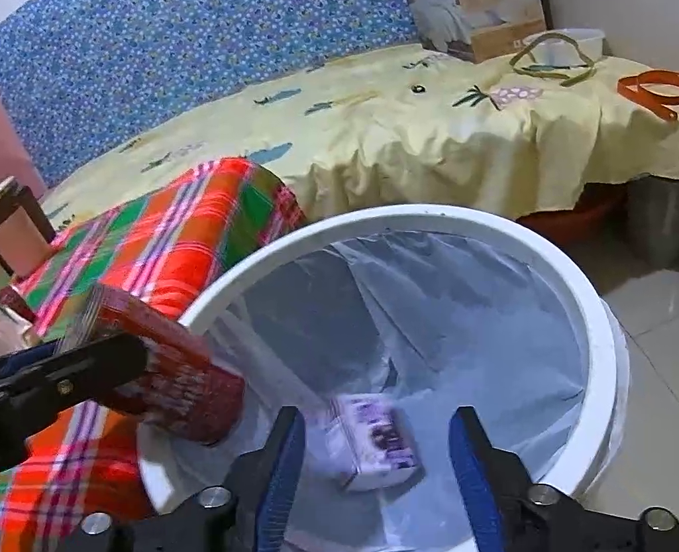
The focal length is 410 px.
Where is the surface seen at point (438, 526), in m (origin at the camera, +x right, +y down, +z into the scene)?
(0.066, 0.171, 0.237)

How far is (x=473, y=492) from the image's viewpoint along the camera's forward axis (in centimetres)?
8.2

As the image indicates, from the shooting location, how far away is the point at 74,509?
0.509 ft

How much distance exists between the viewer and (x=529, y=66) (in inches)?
33.27

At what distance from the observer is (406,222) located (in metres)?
0.27

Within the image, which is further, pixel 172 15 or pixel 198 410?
pixel 172 15

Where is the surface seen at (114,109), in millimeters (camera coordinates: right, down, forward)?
(-874, -664, 1320)

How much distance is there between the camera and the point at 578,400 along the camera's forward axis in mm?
143

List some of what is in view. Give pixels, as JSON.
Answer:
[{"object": "small purple-and-white carton", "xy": [377, 442]}]

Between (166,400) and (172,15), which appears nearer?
(166,400)

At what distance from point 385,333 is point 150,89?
145.8 centimetres

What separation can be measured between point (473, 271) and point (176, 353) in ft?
0.61

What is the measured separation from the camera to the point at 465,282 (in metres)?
0.27

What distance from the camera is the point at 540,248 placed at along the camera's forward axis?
0.668 ft

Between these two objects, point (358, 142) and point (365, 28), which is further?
point (365, 28)

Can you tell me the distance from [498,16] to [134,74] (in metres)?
1.25

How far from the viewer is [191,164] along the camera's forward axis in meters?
0.87

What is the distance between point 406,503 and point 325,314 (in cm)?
15.3
